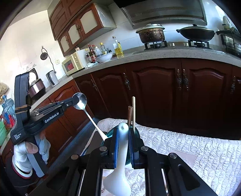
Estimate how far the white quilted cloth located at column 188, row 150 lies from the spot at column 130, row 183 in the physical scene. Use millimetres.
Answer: 217 mm
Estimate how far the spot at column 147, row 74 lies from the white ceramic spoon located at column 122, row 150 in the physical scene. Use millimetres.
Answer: 587 mm
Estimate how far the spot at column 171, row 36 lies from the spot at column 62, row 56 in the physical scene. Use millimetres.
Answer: 1746 mm
